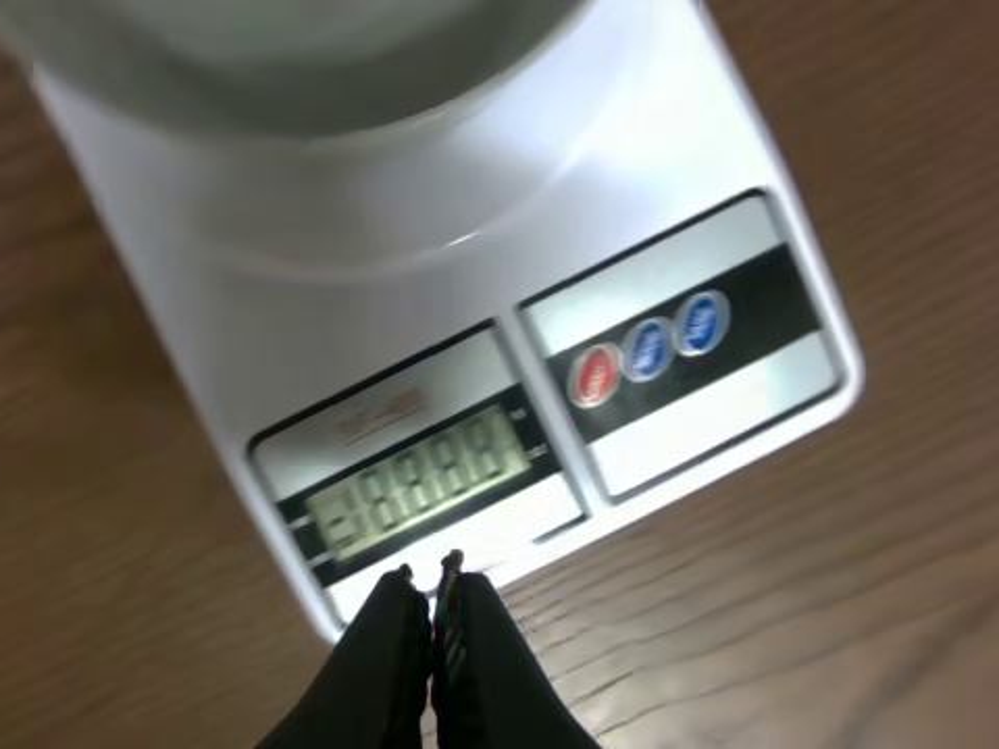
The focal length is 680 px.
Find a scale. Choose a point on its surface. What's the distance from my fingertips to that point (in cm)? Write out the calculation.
Where the fingertips would meet: pixel (431, 613), depth ≈ 9.5 cm
Scale: pixel (394, 281), depth ≈ 16.0 cm
Ahead = object depth - fingertip depth = 16.0 - 9.5 = 6.5 cm
Right of the fingertips ≈ -0.9 cm
Down from the fingertips ≈ -5.6 cm
Total distance = sqrt(ahead^2 + right^2 + down^2) = sqrt(6.5^2 + (-0.9)^2 + (-5.6)^2) = 8.6 cm
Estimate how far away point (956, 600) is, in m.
0.18
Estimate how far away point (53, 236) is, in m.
0.18
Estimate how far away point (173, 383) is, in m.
0.18
